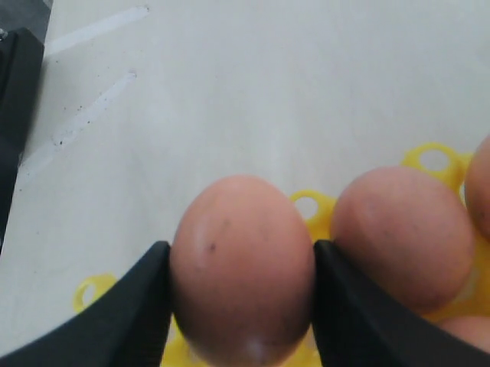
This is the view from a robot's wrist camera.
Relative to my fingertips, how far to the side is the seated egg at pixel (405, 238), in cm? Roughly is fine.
My estimate is 5 cm to the right.
